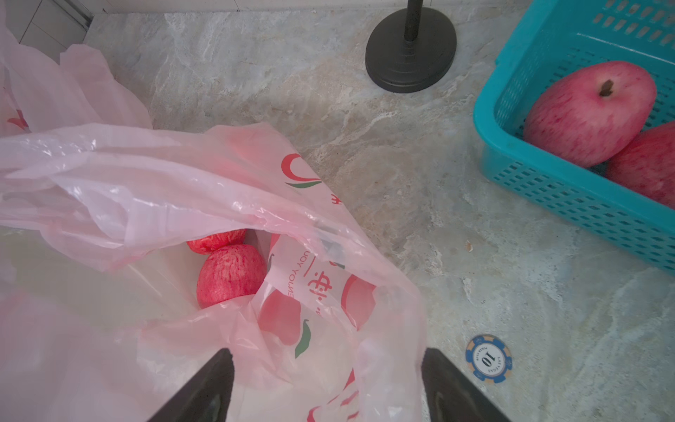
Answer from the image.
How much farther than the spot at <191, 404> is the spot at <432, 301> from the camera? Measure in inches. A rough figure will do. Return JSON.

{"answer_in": 8}

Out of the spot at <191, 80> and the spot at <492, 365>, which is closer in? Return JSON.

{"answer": "spot at <492, 365>"}

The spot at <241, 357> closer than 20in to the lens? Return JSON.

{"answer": true}

